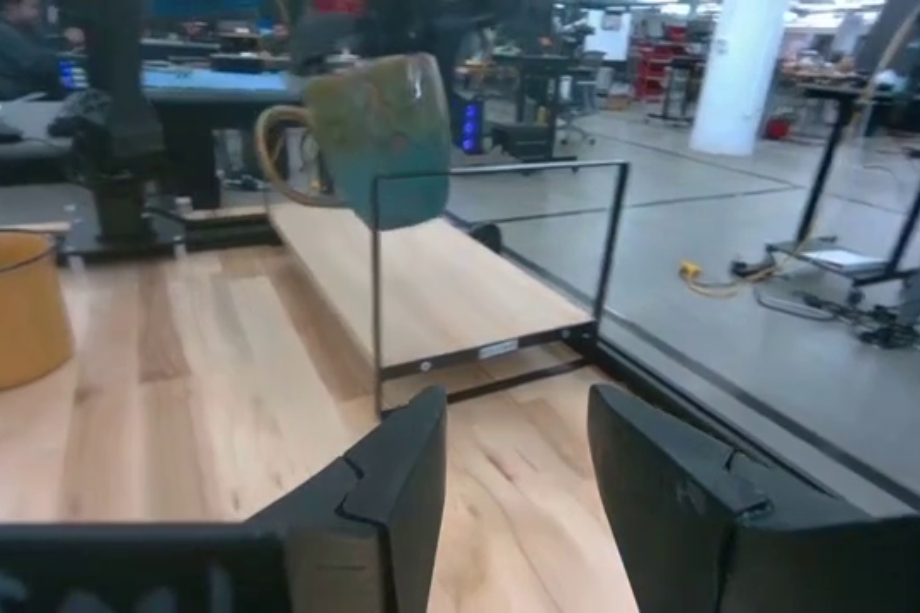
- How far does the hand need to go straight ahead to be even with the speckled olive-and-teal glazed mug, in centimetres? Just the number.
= 29.2
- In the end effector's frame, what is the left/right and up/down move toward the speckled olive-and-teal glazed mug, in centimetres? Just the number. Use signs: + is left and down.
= (7.2, -4.9)
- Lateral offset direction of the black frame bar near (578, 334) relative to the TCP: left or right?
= right
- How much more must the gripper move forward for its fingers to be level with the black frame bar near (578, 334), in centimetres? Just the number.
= 34.9
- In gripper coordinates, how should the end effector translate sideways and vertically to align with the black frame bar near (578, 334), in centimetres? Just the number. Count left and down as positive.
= (-8.7, 13.5)
